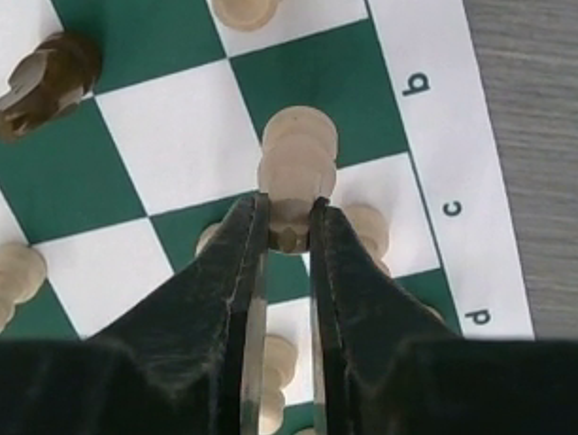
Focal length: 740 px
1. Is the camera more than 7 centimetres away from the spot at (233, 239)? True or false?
true
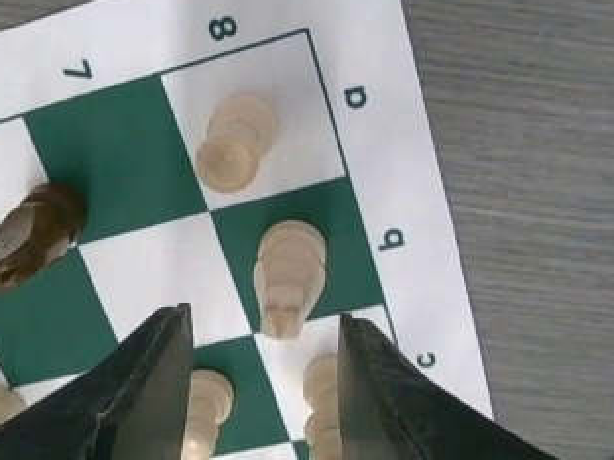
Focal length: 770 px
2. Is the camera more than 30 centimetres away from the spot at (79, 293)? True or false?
false
